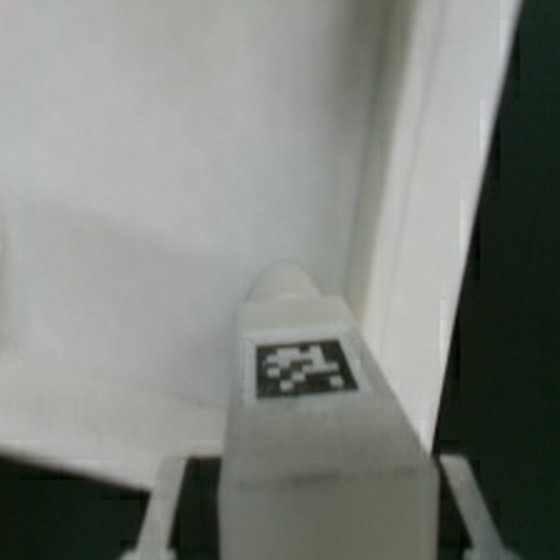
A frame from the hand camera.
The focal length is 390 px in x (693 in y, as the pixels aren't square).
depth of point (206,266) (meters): 0.140
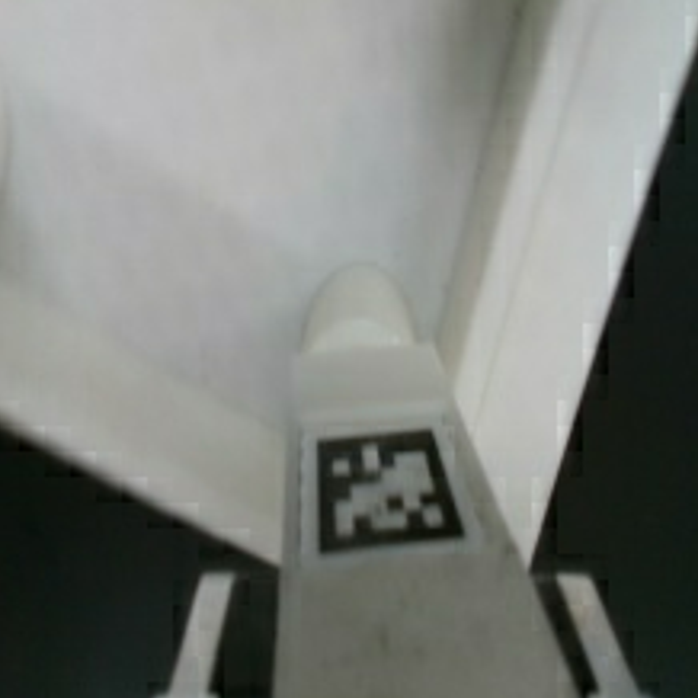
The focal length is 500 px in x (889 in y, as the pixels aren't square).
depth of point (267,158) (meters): 0.134
